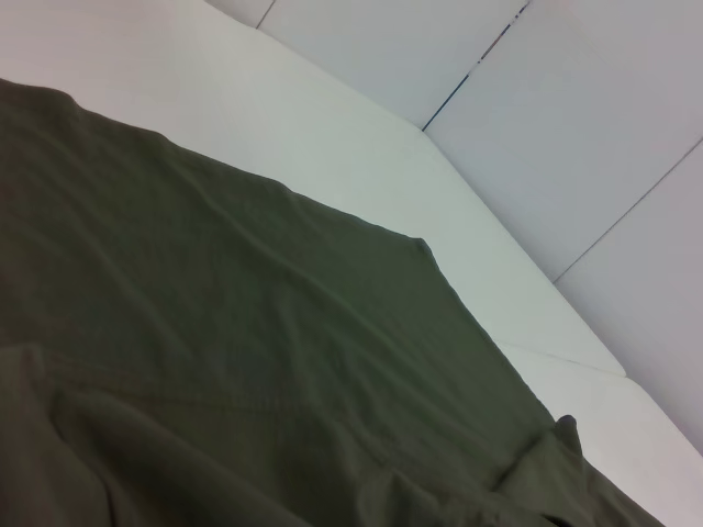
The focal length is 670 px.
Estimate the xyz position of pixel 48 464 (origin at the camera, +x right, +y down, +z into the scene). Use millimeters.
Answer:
(-103, 69, 235)

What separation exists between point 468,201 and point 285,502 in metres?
0.795

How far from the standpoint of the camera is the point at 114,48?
570 mm

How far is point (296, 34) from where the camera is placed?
99.0 centimetres

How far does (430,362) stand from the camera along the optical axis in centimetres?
48.8

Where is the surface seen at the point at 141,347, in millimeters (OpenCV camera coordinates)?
(-94, 37, 310)

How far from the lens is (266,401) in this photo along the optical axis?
340 mm

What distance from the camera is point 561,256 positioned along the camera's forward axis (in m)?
1.016

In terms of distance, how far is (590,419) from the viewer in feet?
2.114

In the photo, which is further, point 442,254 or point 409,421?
point 442,254

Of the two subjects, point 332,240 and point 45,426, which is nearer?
point 45,426

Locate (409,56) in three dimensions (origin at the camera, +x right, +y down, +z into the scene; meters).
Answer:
(0.107, -0.348, 1.103)

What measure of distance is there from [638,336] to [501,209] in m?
0.300

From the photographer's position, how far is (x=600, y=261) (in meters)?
0.973

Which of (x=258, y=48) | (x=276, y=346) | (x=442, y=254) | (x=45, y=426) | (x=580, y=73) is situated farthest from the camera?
(x=580, y=73)

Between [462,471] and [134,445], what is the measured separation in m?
0.222

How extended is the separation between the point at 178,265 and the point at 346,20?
735mm

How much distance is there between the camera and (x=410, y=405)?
43.3cm

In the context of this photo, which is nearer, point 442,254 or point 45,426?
point 45,426

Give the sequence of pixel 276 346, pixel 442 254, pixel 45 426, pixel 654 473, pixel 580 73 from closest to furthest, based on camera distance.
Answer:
pixel 45 426, pixel 276 346, pixel 654 473, pixel 442 254, pixel 580 73

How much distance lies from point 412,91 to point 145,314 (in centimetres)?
91.4

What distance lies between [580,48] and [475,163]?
23.7 centimetres

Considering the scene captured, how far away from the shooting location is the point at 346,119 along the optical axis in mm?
915
